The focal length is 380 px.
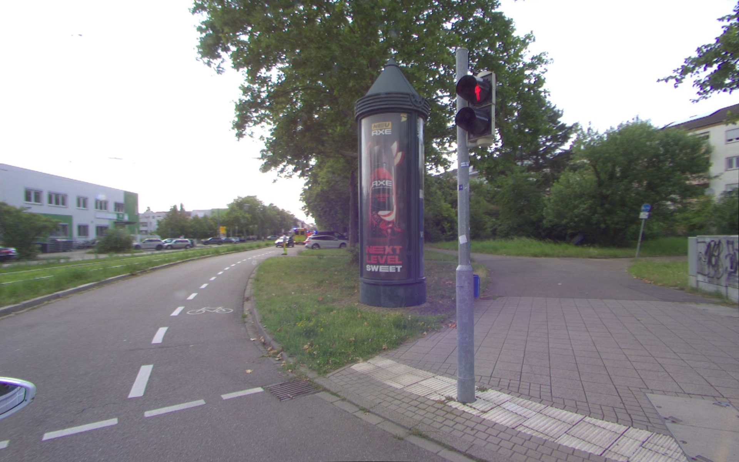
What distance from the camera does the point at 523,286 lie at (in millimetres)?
11683

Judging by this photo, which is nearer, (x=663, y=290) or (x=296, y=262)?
(x=663, y=290)

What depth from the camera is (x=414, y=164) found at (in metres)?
8.01

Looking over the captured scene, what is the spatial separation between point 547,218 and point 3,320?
98.3 ft

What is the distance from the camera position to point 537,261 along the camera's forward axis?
790 inches

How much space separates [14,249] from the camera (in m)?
26.2

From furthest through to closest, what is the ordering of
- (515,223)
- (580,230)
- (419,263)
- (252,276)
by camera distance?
(515,223), (580,230), (252,276), (419,263)

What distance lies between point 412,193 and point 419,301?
225cm

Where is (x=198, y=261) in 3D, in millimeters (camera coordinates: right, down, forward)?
(-9827, 1275, 21697)

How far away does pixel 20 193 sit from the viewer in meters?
42.4

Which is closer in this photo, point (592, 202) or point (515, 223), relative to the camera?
point (592, 202)

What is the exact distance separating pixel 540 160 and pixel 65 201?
61.0 m

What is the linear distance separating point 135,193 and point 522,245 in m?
67.1

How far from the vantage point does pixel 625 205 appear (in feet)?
88.5

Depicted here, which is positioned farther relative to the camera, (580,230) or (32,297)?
(580,230)

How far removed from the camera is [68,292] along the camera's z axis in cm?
964

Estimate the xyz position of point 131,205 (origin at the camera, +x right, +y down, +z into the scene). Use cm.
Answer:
(-4197, -548, 6658)

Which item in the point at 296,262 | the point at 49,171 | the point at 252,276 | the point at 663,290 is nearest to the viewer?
the point at 663,290

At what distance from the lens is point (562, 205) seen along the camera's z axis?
28.2 metres

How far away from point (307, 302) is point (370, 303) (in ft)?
4.44

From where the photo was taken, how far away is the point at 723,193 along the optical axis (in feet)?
133

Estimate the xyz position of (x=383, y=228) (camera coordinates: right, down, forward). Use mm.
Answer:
(296, -194, 8087)

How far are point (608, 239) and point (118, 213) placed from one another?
68.2 meters
